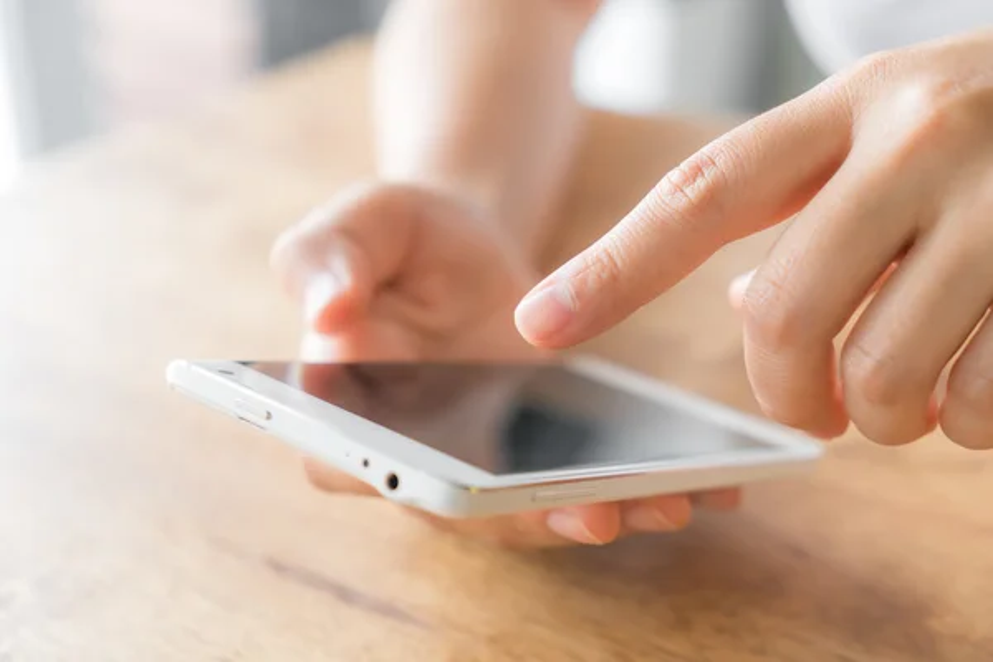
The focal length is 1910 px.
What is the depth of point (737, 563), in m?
0.380
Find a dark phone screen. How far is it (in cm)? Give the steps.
Position in the image: (513, 412)
Edges: (250, 363), (767, 447)
Span in the image = √((767 - 250)² + (447 - 363)²) = 524 px
Physical span ≈ 10.5 cm
Depth = focal length · physical span / span in the image = 1910 · 10.5 / 524 = 38.3 cm
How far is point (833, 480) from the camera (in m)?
0.410
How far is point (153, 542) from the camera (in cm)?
38.2
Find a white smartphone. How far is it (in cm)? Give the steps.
Position in the image: (500, 429)
Edges: (172, 384), (813, 459)
Span in the image = √((813 - 172)² + (459 - 384)²) = 645 px
Physical span ≈ 12.3 cm
Depth = focal length · physical span / span in the image = 1910 · 12.3 / 645 = 36.4 cm
